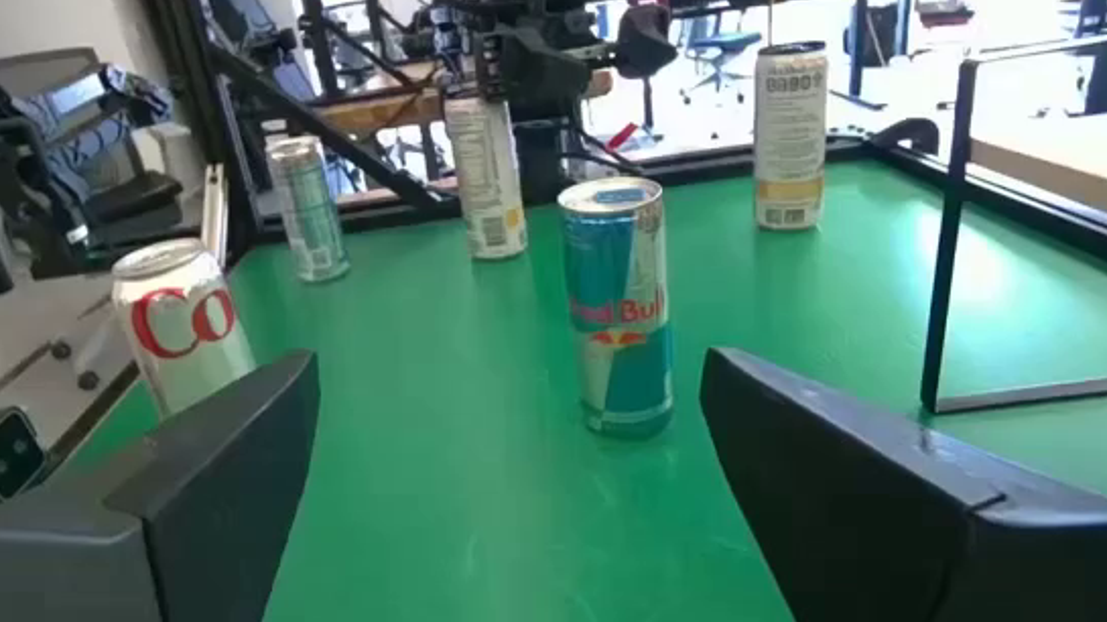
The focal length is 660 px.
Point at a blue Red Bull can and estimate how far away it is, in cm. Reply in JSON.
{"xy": [614, 210], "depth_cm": 31.2}
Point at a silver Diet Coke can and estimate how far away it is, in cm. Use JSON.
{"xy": [171, 295], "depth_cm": 37.5}
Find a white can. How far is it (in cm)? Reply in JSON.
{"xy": [789, 64], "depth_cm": 54.2}
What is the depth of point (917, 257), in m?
0.522
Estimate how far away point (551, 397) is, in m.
0.423
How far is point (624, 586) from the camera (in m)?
0.284
